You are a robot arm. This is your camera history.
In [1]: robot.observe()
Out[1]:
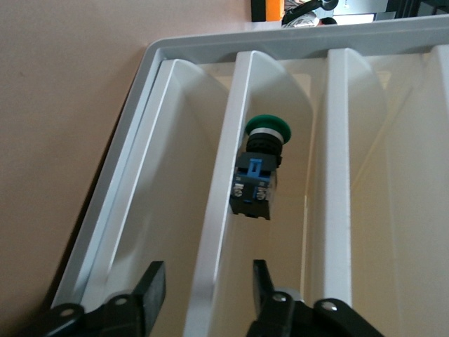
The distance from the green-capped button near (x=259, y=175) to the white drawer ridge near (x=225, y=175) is 28 millimeters.
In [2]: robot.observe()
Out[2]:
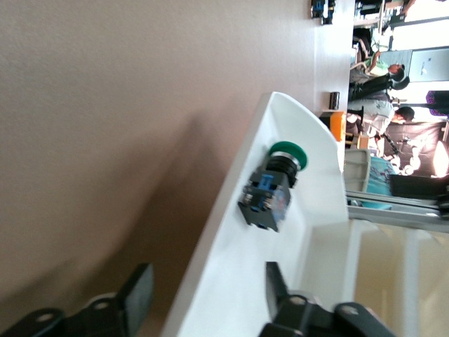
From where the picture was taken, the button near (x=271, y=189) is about 215 millimeters away.
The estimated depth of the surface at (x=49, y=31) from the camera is 149 millimeters.
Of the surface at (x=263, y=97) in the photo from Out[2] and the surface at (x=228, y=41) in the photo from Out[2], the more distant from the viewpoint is the surface at (x=228, y=41) in the photo from Out[2].
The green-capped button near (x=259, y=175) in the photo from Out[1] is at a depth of 188 millimeters.
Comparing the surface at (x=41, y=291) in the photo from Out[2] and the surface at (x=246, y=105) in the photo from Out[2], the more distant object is the surface at (x=246, y=105) in the photo from Out[2].
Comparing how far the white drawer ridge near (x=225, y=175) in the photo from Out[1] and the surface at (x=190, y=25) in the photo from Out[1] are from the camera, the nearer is the white drawer ridge near (x=225, y=175) in the photo from Out[1].
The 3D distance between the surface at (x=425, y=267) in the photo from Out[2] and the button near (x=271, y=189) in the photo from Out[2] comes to 276 millimeters.
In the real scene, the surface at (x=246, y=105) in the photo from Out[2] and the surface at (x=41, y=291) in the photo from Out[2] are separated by 301 millimeters, point to point.
